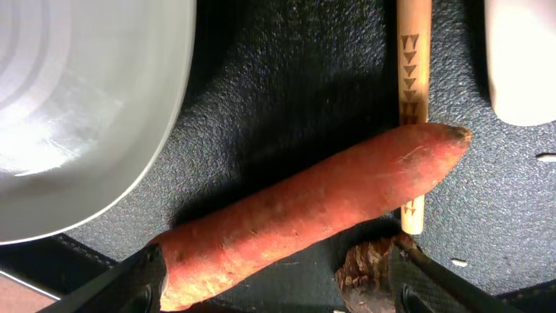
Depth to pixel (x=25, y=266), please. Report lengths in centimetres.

13.9 cm

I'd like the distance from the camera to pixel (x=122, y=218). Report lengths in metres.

0.132 m

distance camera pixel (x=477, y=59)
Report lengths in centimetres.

7.5 cm

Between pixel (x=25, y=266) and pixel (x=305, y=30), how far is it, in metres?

0.172 m

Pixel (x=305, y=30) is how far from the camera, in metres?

0.077 m

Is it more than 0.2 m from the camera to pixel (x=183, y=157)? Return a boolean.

false

